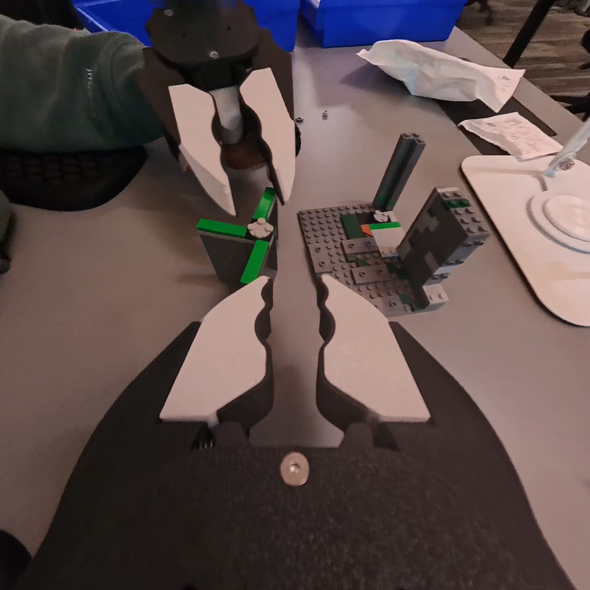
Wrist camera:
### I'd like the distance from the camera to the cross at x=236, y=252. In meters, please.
about 0.170 meters

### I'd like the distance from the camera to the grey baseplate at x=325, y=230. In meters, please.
about 0.244 meters

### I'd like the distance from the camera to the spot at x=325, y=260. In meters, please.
about 0.224 meters

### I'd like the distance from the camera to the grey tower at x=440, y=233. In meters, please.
about 0.173 meters

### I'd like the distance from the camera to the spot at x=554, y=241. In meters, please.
about 0.247 meters

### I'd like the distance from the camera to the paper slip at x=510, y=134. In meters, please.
about 0.332 meters

